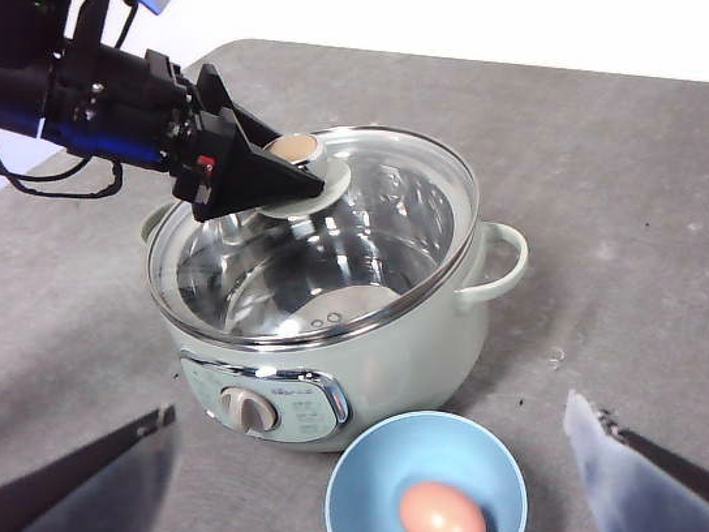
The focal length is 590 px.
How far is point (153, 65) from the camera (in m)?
0.338
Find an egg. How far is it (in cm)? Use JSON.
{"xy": [443, 518], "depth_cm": 35.9}
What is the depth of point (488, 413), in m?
0.451
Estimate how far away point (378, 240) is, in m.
0.521
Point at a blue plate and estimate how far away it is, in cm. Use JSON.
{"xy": [349, 518], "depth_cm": 37.2}
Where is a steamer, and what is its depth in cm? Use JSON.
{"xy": [407, 347], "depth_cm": 36.8}
